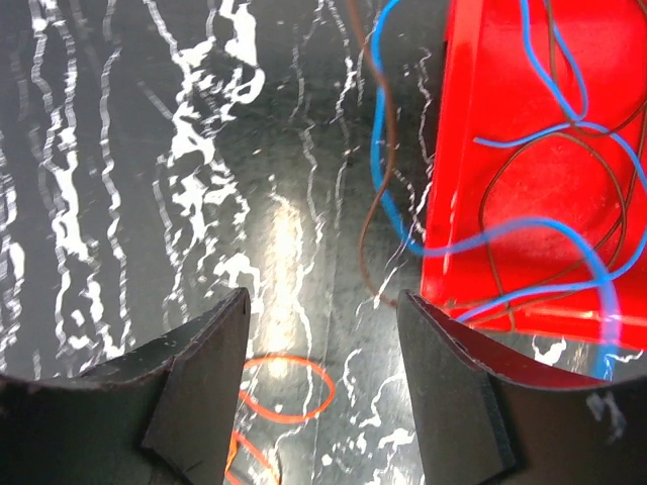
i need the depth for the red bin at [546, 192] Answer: I'd say 19.9 cm.
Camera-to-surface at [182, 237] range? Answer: The depth is 25.9 cm.
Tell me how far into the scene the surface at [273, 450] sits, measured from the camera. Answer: The camera is 27.9 cm from the surface at [273, 450].
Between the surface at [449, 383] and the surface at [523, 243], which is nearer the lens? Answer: That's the surface at [449, 383].
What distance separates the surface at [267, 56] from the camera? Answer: About 22.1 cm from the camera.
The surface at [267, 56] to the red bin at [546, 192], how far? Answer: The distance is about 16.7 cm.
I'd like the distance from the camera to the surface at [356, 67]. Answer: It's 21.2 cm away.
